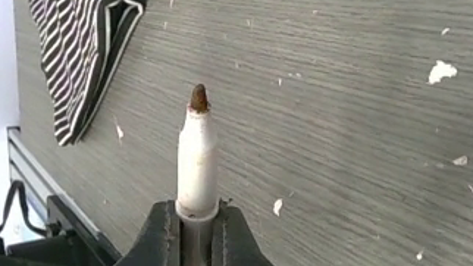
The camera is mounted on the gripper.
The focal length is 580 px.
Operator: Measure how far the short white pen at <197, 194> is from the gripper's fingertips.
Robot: 27 millimeters
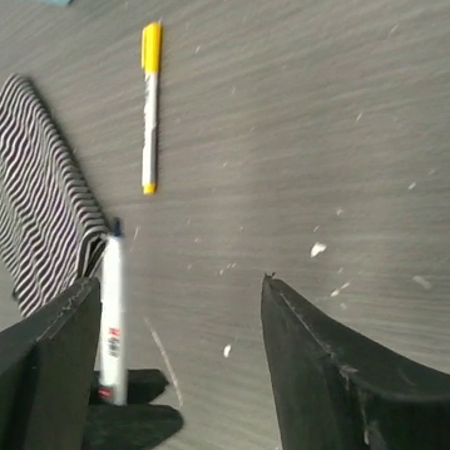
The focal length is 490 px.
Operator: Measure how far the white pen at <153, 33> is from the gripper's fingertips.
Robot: 313 millimeters
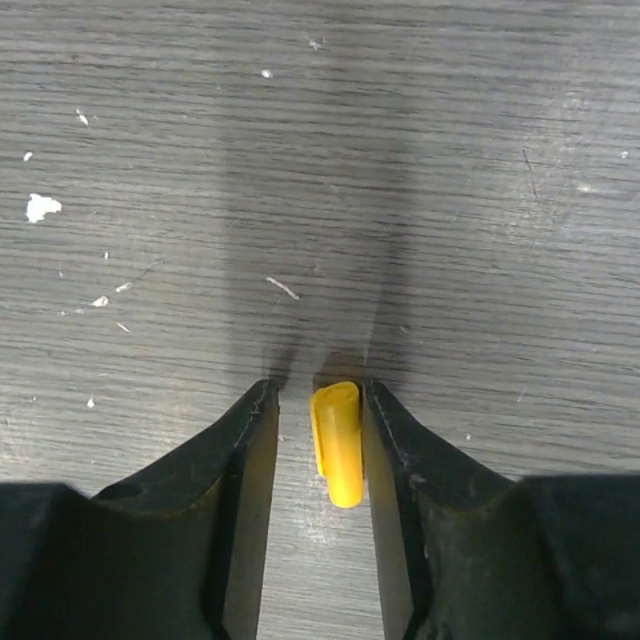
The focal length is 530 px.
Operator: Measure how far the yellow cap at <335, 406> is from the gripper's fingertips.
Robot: 10 millimeters
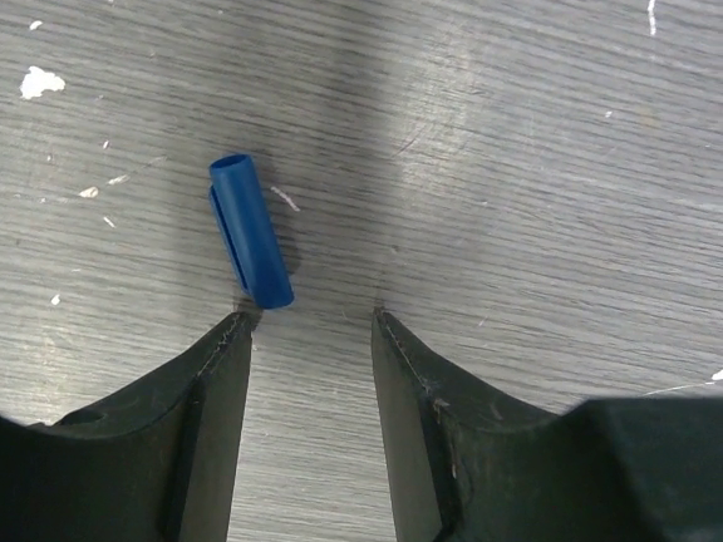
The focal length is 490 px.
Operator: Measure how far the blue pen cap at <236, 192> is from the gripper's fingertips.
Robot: 48 millimeters
